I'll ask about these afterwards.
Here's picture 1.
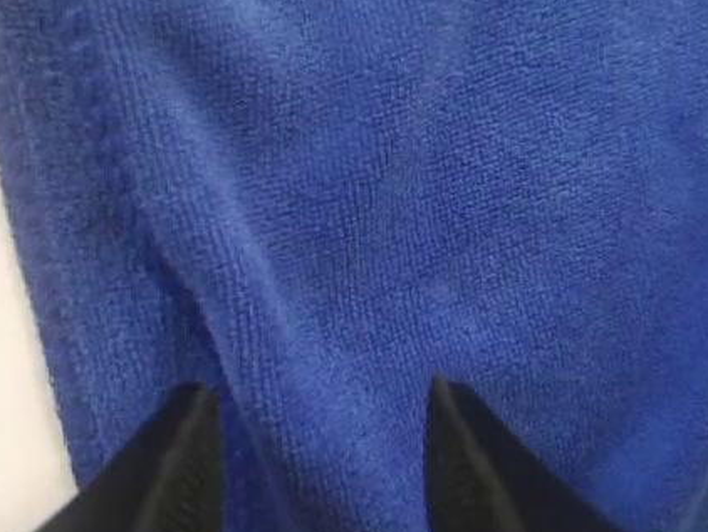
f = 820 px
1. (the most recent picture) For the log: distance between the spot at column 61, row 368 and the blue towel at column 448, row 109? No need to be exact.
8 cm
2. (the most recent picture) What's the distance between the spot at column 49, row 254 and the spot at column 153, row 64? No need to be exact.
3 cm
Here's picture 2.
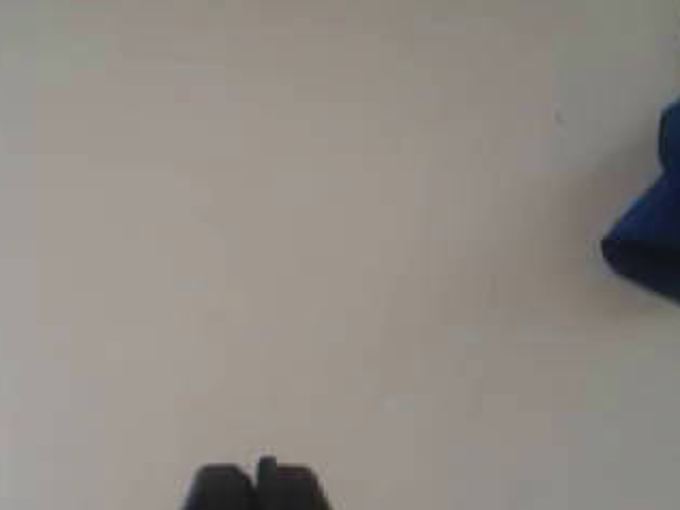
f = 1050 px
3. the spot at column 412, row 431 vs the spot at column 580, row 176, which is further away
The spot at column 580, row 176
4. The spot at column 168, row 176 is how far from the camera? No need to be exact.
37 cm
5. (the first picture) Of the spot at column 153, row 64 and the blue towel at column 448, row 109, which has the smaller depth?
The spot at column 153, row 64
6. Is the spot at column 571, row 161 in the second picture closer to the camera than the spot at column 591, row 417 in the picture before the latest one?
No
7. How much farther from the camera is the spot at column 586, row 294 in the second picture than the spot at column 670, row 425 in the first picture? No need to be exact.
15 cm
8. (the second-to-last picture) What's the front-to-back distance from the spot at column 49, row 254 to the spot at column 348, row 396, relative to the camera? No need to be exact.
2 cm
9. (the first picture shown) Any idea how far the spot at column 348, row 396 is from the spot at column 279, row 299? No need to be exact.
2 cm
